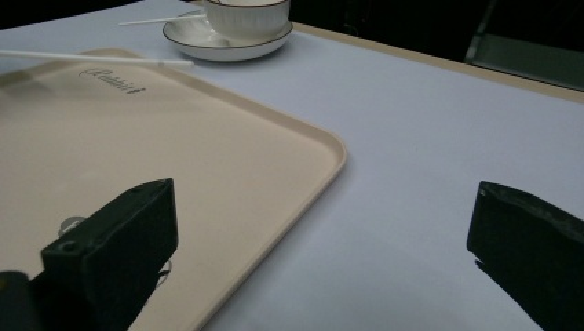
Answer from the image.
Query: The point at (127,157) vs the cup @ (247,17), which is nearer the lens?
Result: The point at (127,157)
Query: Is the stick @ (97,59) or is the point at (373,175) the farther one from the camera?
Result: The stick @ (97,59)
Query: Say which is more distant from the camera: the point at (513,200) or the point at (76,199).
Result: The point at (76,199)
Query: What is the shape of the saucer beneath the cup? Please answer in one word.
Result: Round
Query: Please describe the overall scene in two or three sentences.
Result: A beige tray with dark script lettering lies on a pale table surface, with a thin white stick across its far edge. Beyond it, a white cup rests on a saucer with a dark rim, with another thin white stick beside it. Two dark gripper fingers are visible in the foreground, and the background is dark.
